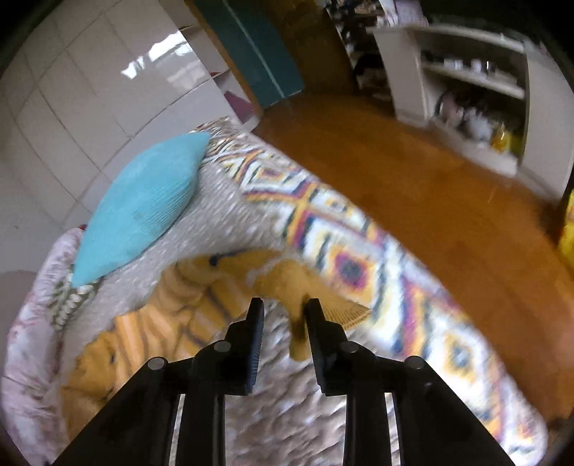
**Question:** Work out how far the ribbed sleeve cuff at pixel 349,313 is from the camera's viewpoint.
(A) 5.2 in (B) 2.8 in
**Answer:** A

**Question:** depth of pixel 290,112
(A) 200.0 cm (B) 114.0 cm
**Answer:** A

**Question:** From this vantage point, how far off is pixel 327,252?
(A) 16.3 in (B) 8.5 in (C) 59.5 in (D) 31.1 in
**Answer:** B

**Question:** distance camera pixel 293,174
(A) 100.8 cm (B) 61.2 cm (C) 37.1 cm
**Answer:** C

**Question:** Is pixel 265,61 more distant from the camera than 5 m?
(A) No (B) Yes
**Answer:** A

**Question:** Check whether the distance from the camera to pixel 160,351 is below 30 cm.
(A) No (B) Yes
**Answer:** B

